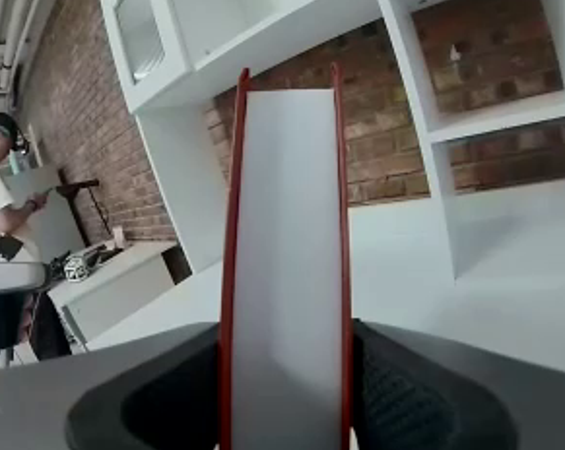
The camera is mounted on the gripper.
3D distance between point (202, 113) and point (202, 369): 107.3 cm.
more distant of point (461, 233) / point (202, 369): Point (461, 233).
point (280, 270) range from camera: 8.6 cm.
